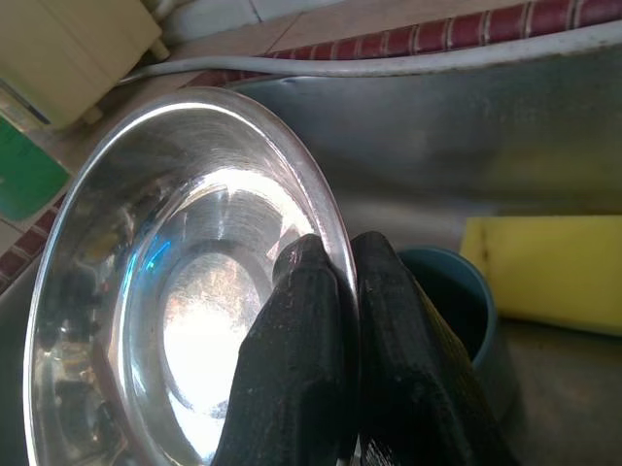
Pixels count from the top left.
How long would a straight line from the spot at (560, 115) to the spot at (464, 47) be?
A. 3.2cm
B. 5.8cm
B
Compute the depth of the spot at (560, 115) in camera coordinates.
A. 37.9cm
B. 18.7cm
B
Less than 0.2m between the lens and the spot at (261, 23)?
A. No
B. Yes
A
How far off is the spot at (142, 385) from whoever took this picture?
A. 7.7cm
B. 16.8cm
B
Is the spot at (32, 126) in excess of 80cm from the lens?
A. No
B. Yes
A
